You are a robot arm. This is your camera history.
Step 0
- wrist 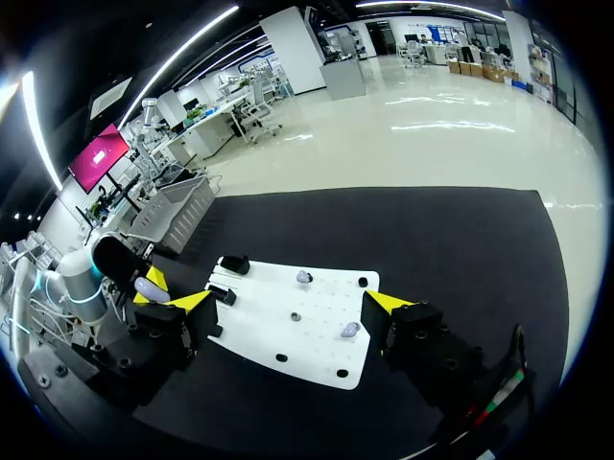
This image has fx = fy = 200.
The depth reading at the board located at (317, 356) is 0.2m.
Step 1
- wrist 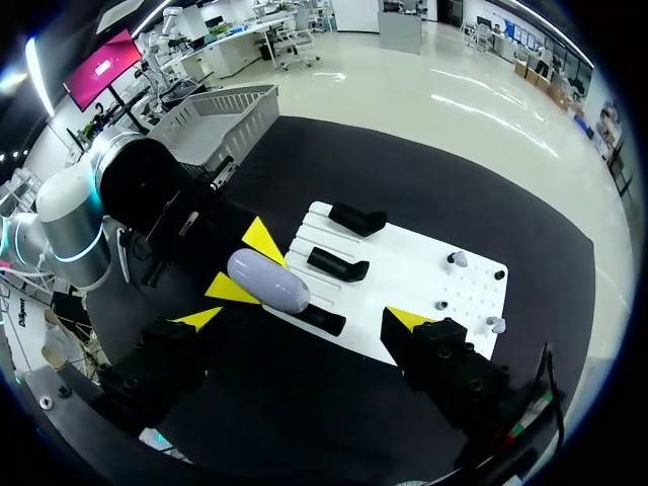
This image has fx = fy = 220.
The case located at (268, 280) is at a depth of 0.1m.
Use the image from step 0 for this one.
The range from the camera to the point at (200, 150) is 3.5m.
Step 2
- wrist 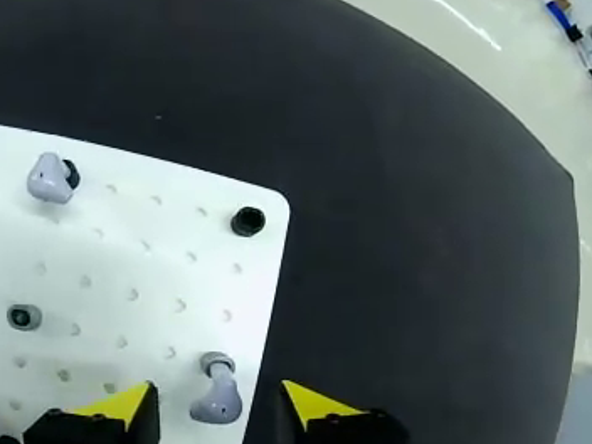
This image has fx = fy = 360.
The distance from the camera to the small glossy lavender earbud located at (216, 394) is 0.1m.
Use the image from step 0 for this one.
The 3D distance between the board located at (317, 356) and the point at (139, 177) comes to 1.9m.
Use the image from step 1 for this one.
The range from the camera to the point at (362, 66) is 2.0m.
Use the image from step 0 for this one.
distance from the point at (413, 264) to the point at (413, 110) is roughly 2.8m
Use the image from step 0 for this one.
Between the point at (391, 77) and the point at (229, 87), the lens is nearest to the point at (391, 77).
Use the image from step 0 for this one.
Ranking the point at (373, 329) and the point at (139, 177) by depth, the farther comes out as the point at (139, 177).
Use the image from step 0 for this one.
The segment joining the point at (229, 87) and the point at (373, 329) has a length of 5.4m.
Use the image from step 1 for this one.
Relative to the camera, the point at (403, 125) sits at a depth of 1.4m.
